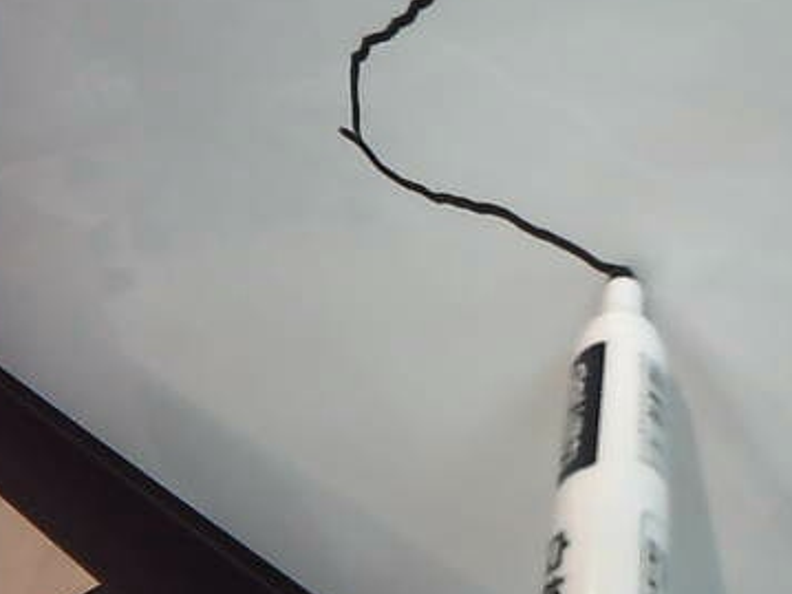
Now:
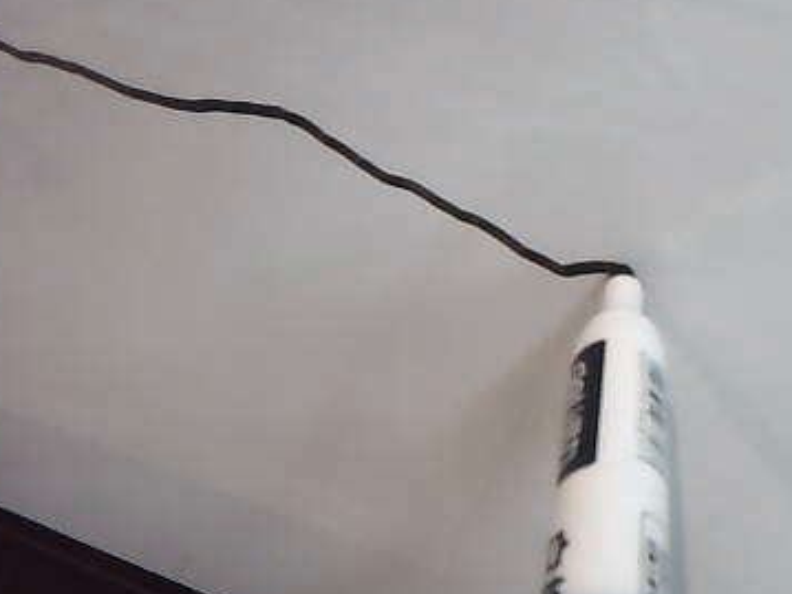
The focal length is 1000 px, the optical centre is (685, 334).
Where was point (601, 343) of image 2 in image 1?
moved
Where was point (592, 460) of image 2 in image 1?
moved
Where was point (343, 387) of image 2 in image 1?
out of view
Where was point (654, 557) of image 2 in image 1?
moved
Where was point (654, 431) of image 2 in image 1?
moved
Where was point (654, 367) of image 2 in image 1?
moved
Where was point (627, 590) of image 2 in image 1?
moved
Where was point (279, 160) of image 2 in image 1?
out of view
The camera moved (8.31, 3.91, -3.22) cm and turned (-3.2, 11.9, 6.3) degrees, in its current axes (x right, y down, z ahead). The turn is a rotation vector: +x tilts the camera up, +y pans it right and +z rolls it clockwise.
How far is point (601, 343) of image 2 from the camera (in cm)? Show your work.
In image 1: it moved, so can't triangulate
Estimated depth: about 15.1 cm
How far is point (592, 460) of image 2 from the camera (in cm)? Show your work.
In image 1: it moved, so can't triangulate
Estimated depth: about 12.7 cm
